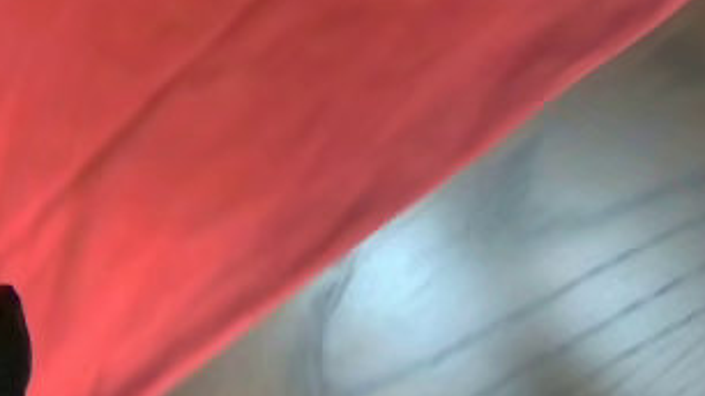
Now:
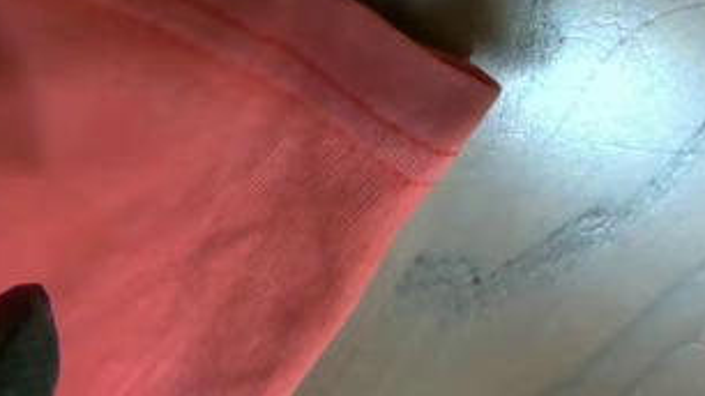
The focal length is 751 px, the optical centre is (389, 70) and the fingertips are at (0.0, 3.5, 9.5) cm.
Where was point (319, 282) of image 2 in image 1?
[650, 0]
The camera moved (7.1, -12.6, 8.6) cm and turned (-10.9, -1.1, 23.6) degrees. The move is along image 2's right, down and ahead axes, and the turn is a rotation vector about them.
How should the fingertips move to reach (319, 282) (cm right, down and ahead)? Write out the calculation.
Same point in image 1: (650, 0)
Lens distortion: small
Without the rotation = (650, 0) rotated by (10.9, 1.1, -23.6) degrees = (597, -255)
Parallax in y = -255 - 282 = -537 px
Pixels from centre = -255 - 70 = -325 px
Depth = (focal length · move down - pixels from centre · move ahead) / parallax = (751 · (-12.6) - (-325) · 8.6) / (-537) = (-9462.6 - (-2795)) / (-537) = -6667.6 / (-537) = 12.4 cm
Right of the camera = (x - centre x) · depth / focal length = (319 - 389) · 12.4 / 751 = -1.2 cm
Down from the camera = (y - centre y) · depth / focal length = (282 - 70) · 12.4 / 751 = 3.5 cm
From the fingertips = (right, down, depth) - fingertips = (-1.2, 3.5, 12.4) - (0.0, 3.5, 9.5) = (-1.2, 0.0, 2.9) cm
Between the fingers? no
